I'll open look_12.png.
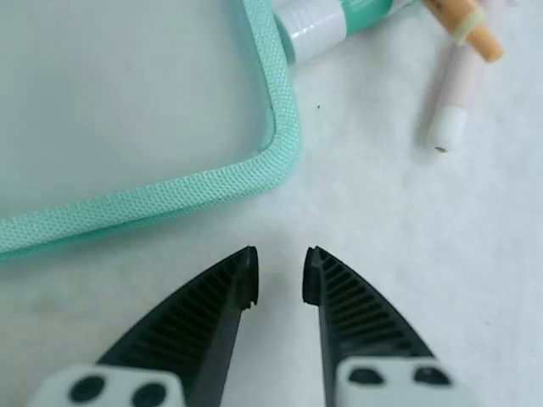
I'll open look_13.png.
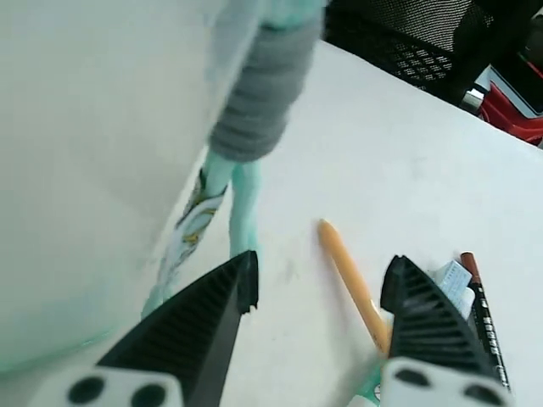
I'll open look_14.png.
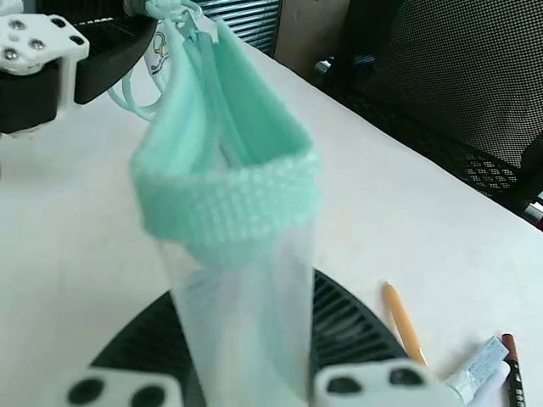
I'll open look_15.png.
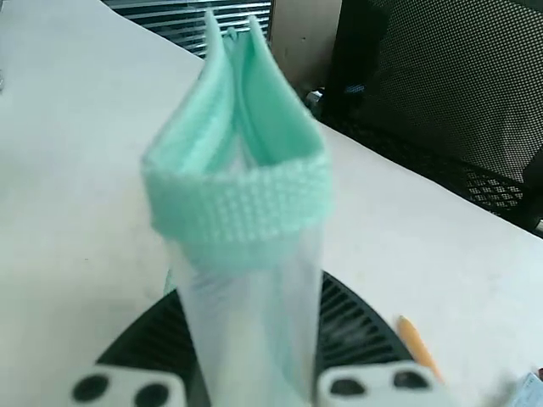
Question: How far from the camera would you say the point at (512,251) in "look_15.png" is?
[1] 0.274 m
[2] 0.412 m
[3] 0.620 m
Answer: 2

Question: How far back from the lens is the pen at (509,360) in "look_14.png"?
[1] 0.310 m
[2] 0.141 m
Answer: 1

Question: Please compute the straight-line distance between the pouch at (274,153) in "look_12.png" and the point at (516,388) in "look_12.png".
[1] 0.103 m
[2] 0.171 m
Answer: 2

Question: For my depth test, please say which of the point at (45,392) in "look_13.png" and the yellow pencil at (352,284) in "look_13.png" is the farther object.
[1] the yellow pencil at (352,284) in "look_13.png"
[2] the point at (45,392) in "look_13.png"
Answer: 1

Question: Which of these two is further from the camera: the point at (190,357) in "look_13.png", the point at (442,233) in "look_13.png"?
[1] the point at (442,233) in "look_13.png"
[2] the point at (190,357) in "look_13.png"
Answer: 1

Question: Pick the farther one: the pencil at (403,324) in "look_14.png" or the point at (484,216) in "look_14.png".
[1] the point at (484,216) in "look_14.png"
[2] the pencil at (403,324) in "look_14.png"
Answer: 1

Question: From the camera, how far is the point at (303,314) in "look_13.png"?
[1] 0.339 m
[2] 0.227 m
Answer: 2

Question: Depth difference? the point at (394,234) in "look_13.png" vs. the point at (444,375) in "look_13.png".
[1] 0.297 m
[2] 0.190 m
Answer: 2

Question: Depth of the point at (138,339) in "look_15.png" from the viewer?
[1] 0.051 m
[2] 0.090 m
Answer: 2

